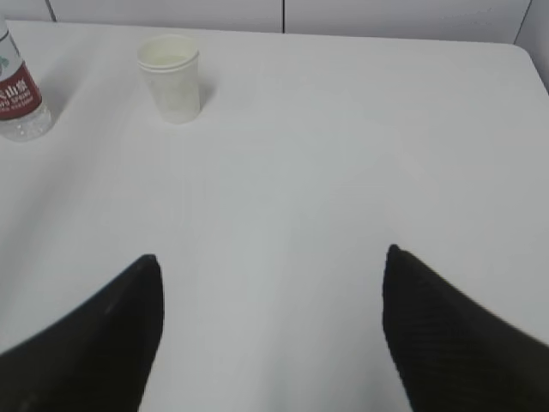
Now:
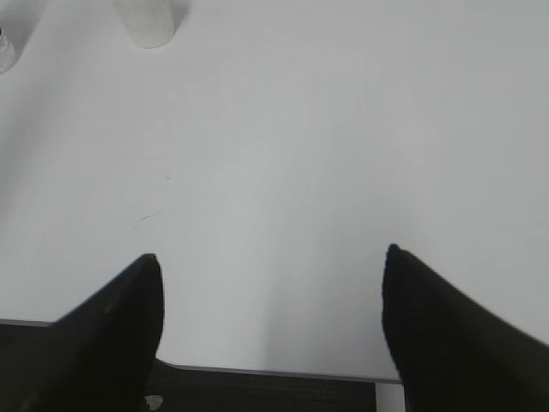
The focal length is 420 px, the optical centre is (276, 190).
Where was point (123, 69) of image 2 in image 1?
[149, 140]
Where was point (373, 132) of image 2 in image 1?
[381, 214]
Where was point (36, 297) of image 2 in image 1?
hidden
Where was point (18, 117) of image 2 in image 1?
[47, 179]
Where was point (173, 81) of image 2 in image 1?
[195, 154]
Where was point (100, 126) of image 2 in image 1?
[124, 193]
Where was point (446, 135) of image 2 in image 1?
[452, 222]
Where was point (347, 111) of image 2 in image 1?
[357, 192]
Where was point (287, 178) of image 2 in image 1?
[298, 254]
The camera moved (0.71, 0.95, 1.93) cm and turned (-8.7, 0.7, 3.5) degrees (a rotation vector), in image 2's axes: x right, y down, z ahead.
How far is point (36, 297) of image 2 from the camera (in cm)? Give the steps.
Match in image 1: hidden, so can't triangulate
Depth ≈ 34.4 cm
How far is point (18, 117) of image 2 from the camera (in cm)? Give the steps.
Match in image 1: (47, 179)
Lens distortion: small
With the camera's turn undone = (47, 179) rotated by (8.7, -0.7, -3.5) degrees = (35, 129)
Disparity in x = 35 - 18 = 17 px
Pixels from centre = 35 - 276 = -241 px
Depth = (focal length * move right - pixels from centre * move ahead) / disparity = (420 * 0.71 - (-241) * 1.93) / 17 = (298.2 - (-465.13)) / 17 = 763.33 / 17 = 44.9 cm
